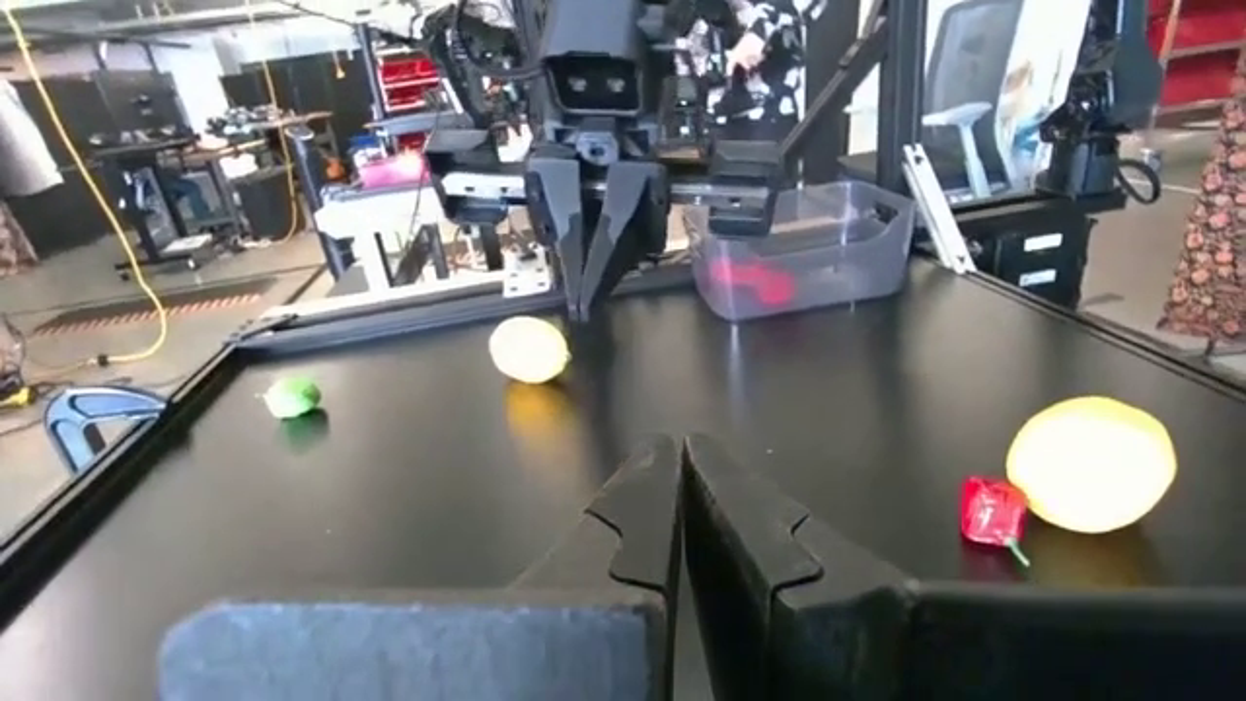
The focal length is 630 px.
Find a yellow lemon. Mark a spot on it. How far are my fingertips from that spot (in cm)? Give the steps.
Where the fingertips would meet: pixel (685, 466), depth: about 11.0 cm
Yellow lemon: pixel (1093, 454), depth: about 27.4 cm
Ahead = object depth - fingertip depth = 27.4 - 11.0 = 16.4 cm
Right of the fingertips: about 19.4 cm
Down from the fingertips: about 2.4 cm
Distance = sqrt(ahead^2 + right^2 + down^2) = sqrt(16.4^2 + 19.4^2 + 2.4^2) = 25.5 cm
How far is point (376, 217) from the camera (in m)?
1.594
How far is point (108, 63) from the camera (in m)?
3.966
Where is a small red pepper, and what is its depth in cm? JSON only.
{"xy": [993, 499], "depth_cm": 28.5}
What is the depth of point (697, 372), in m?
0.488
